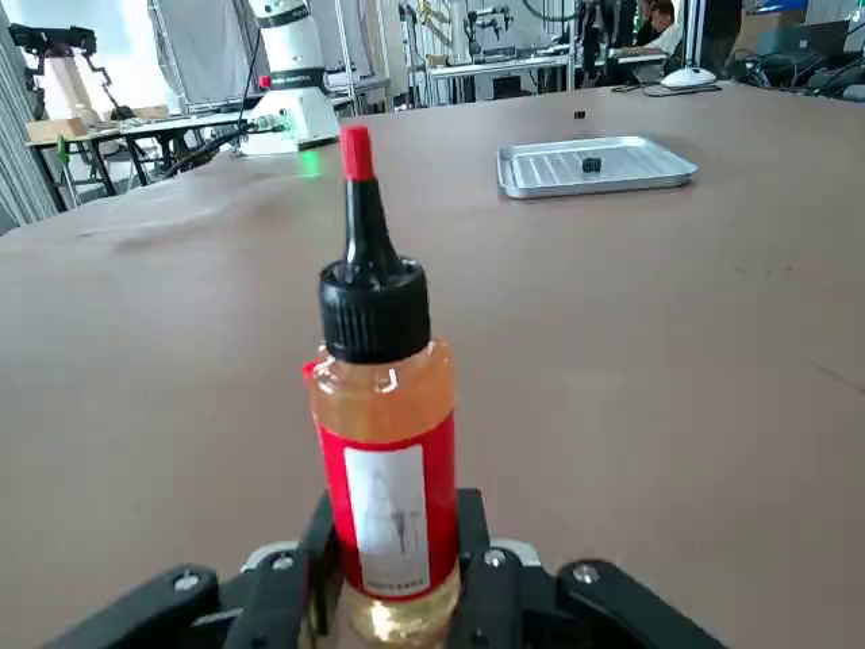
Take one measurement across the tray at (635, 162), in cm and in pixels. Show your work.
Physical size: about 20.5 cm
Edges: (498, 173), (682, 158)
Apparent size = sqrt((682 - 498)^2 + (173 - 158)^2) = 185 px
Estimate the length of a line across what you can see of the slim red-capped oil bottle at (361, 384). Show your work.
Physical size: about 2.9 cm
Edges: (311, 386), (452, 382)
Apparent size = sqrt((452 - 311)^2 + (386 - 382)^2) = 141 px
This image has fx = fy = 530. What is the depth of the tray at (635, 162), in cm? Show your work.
Depth = focal length * physical size / apparent size = 530 * 20.5 / 185 = 58.7 cm
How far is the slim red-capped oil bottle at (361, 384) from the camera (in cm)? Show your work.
Depth = focal length * physical size / apparent size = 530 * 2.9 / 141 = 10.9 cm
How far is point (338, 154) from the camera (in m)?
0.972
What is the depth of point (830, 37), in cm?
127.4
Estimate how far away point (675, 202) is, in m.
0.479
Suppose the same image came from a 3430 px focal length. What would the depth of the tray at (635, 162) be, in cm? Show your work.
Depth = focal length * physical size / apparent size = 3430 * 20.5 / 185 = 380.1 cm
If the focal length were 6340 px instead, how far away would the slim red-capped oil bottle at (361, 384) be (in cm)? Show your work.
Depth = focal length * physical size / apparent size = 6340 * 2.9 / 141 = 130.4 cm
